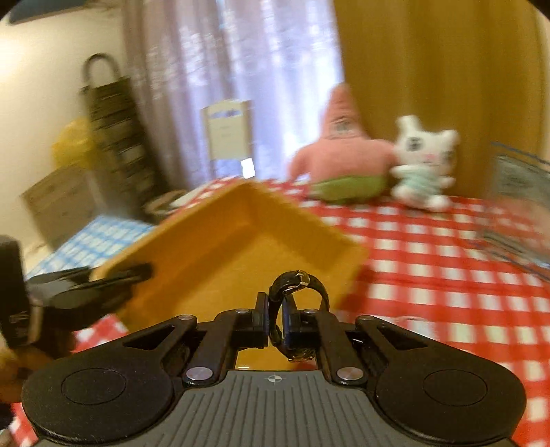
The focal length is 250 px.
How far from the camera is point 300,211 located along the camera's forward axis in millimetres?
361

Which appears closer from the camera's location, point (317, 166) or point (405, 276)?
point (405, 276)

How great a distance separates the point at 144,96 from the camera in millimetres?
1718

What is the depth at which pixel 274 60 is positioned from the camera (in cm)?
121.9

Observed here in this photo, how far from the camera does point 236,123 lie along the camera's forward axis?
1.46 meters

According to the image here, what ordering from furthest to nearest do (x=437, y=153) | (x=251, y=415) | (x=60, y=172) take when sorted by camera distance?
(x=60, y=172) → (x=437, y=153) → (x=251, y=415)

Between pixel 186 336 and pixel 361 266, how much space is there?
1.082 ft

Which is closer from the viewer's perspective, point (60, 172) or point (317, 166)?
point (317, 166)

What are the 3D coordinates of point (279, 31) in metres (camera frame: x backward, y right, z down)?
(-1.097, 0.025, -1.156)

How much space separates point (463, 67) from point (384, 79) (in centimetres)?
18.8

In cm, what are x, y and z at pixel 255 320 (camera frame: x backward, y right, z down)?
(-9.3, -0.7, 3.1)

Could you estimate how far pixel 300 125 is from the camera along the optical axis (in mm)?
1399

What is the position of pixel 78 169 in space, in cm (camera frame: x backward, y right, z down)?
(-123.5, -124.4, -43.6)

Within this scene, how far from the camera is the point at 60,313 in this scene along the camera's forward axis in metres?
0.14

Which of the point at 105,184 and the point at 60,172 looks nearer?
the point at 60,172

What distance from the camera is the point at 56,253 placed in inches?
43.29

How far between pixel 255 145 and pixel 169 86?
849 millimetres

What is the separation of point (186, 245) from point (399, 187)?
0.39 m

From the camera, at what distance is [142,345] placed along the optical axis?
0.07 m

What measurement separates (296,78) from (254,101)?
298 mm

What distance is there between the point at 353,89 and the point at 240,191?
347 millimetres

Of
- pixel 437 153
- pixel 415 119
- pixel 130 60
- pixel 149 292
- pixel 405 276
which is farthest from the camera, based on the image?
pixel 130 60

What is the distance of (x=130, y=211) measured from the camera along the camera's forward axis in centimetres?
190.6
